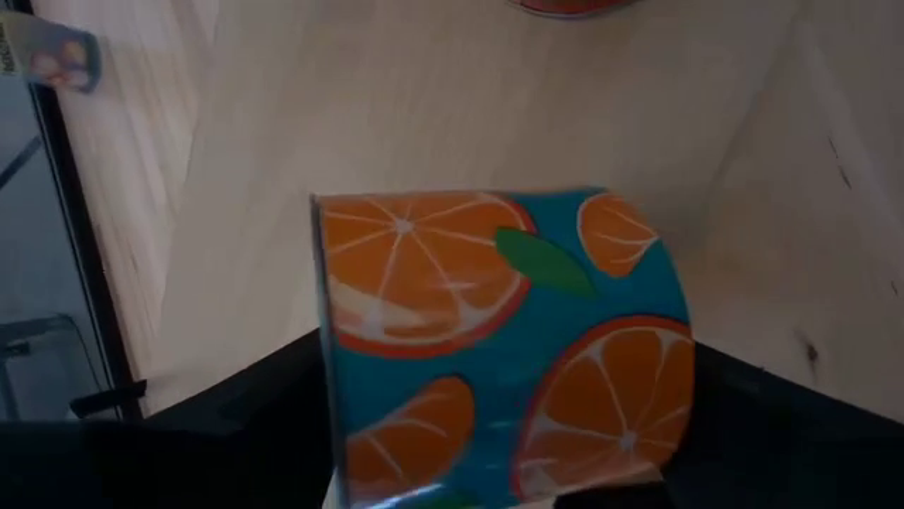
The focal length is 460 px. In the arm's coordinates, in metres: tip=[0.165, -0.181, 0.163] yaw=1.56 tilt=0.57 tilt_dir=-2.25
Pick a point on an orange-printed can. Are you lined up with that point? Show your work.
Orange-printed can: at (503, 347)
Going straight down, the gripper lands at: (497, 338)
Gap right in the image ≈ 0.016 m
Gap up in the image ≈ 0.006 m
Image right, in the arm's axes = (cos(yaw), sin(yaw)) = (cos(1.56), sin(1.56)) = (0.011, 1.000)
Image up, in the arm's axes = (-sin(yaw), cos(yaw)) = (-1.000, 0.011)
Move = gap right × image right + gap up × image up = 0.016 × (0.011, 1.000) + 0.006 × (-1.000, 0.011) = (-0.006, 0.016) m
Goal = tip + move = (0.165, -0.181) + (-0.006, 0.016) = (0.159, -0.165) m
Distance to move = √((-0.006)² + 0.016²) = 0.017 m
Lined up (within 0.02 m)? 0.017 < 0.02, so yes
